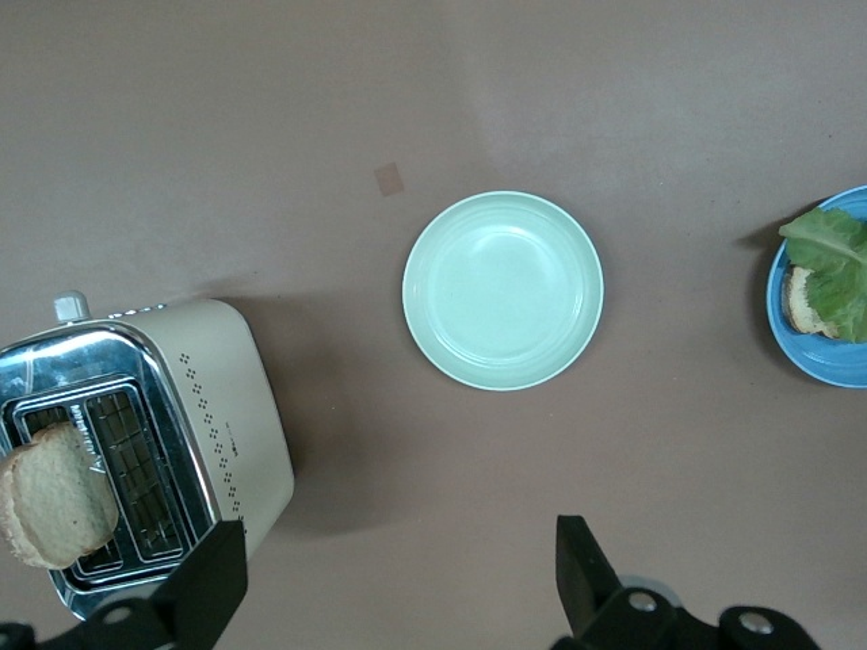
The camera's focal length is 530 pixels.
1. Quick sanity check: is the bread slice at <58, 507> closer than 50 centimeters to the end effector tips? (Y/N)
Y.
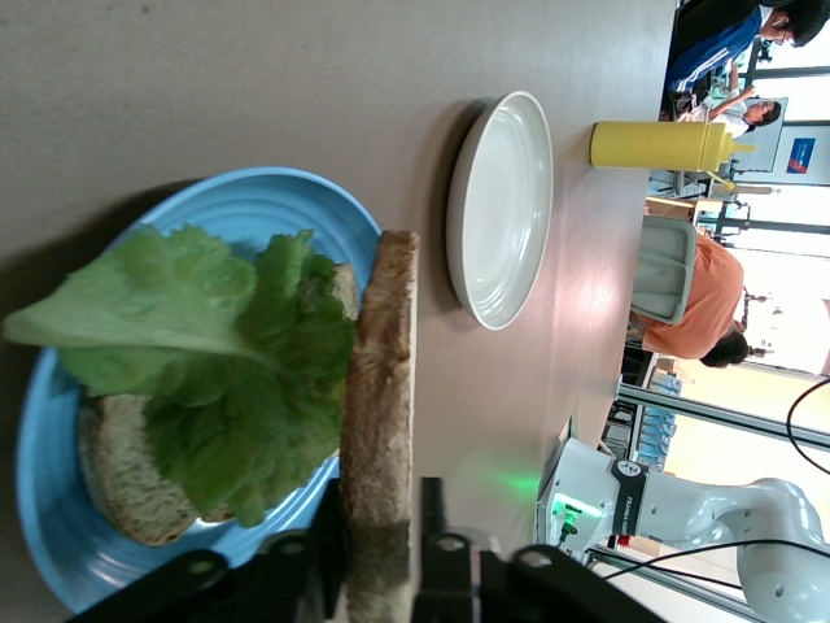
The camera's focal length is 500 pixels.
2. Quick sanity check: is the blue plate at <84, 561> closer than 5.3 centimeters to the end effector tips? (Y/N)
N.
